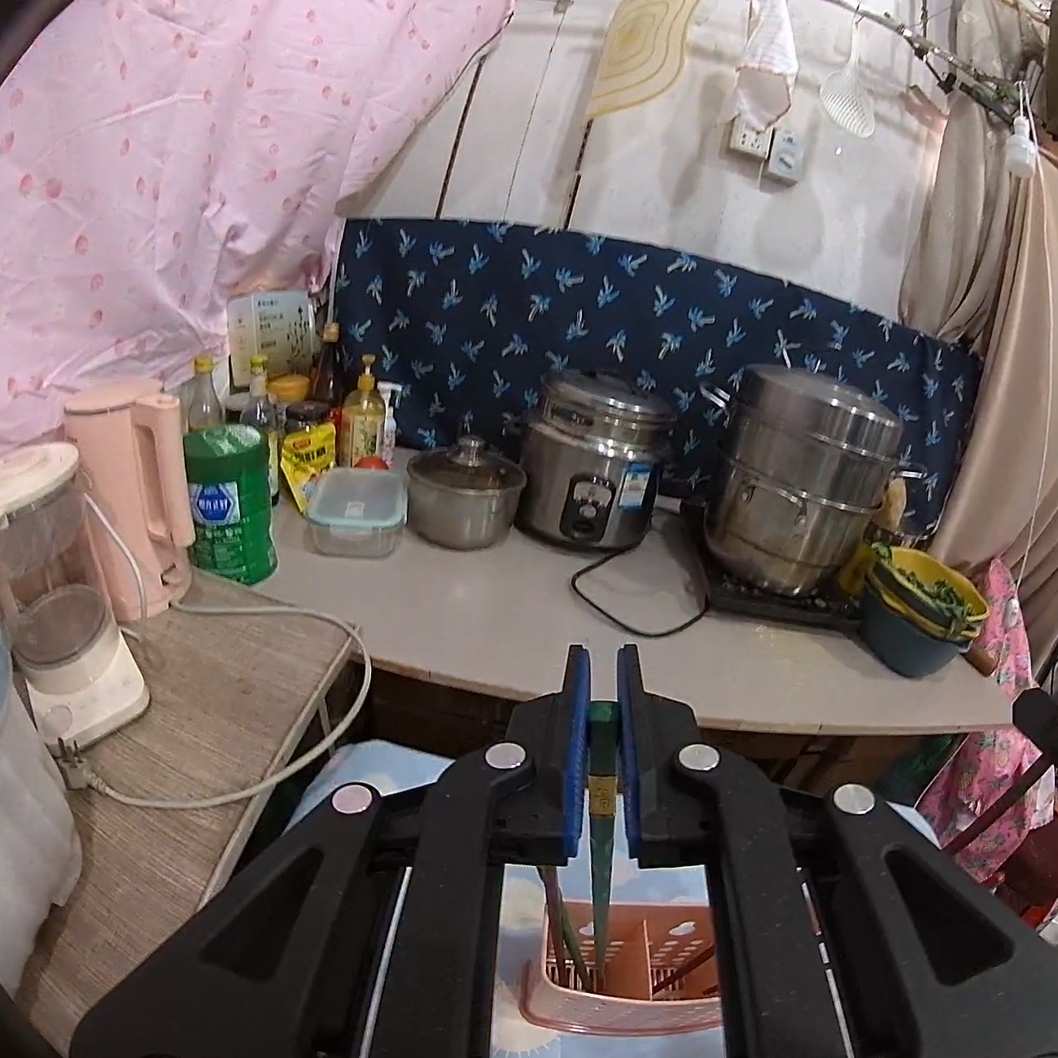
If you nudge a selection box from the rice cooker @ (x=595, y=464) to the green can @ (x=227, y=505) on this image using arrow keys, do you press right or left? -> Left.
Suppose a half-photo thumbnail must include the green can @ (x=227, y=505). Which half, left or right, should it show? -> Left.
